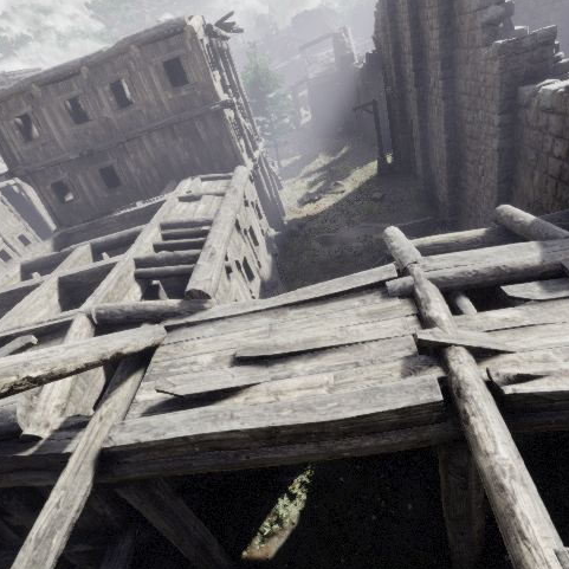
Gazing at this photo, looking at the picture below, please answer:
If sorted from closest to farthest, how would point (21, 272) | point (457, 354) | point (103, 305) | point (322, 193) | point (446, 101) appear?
point (457, 354)
point (103, 305)
point (21, 272)
point (446, 101)
point (322, 193)

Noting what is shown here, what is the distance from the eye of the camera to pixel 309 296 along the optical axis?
21.1 ft

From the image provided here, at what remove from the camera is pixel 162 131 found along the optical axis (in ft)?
51.7

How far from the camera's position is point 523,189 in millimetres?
11030

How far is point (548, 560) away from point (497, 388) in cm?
172

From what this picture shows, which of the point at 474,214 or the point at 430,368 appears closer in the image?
the point at 430,368

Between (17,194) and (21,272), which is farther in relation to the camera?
(17,194)

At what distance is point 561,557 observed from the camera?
2705mm

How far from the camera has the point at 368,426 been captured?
14.2 ft

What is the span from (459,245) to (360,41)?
65.5 m

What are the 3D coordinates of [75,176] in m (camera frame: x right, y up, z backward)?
(-9.25, 4.71, -16.75)

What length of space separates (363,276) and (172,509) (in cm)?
503

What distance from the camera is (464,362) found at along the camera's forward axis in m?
4.38

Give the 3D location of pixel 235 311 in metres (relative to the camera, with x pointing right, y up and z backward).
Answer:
(-0.87, -0.50, -6.74)

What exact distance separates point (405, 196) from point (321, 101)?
2133cm

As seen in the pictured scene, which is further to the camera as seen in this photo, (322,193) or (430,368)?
(322,193)

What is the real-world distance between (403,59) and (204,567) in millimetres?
24339

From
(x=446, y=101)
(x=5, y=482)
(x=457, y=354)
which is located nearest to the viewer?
(x=457, y=354)

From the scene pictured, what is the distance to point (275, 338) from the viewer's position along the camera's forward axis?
18.9ft

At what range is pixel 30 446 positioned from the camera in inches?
207

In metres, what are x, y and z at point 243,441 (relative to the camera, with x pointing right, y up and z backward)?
(-0.51, -1.96, -4.61)

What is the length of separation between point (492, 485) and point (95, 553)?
25.9ft

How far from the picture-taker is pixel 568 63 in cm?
1024
